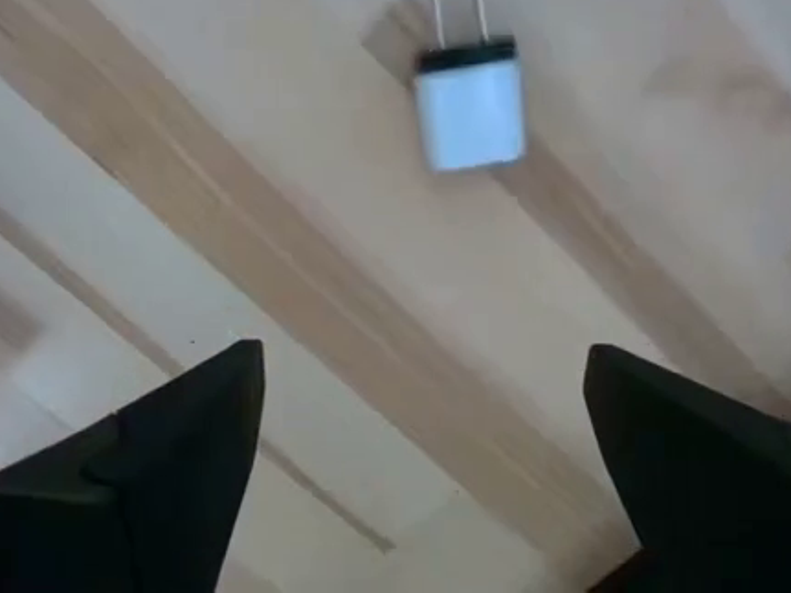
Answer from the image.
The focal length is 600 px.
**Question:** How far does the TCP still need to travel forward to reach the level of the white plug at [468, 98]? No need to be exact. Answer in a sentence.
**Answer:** The fingertips would draw level with the white plug at [468, 98] after a forward move of 8 cm.

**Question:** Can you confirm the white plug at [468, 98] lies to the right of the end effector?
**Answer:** Yep.

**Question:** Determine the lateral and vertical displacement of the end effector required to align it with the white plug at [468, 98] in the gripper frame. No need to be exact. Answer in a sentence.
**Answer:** To line the gripper up with the white plug at [468, 98] in its own frame, it should move 2 cm right and 4 cm up.

